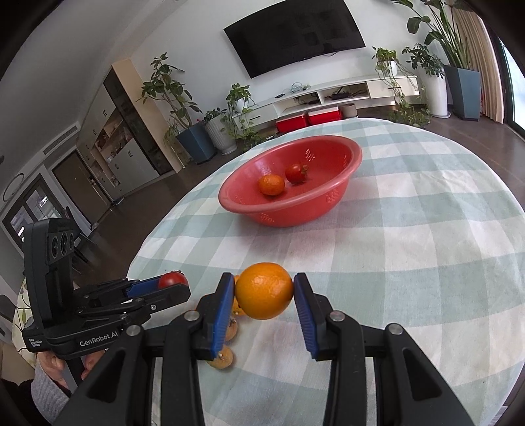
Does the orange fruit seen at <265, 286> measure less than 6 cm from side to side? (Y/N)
Y
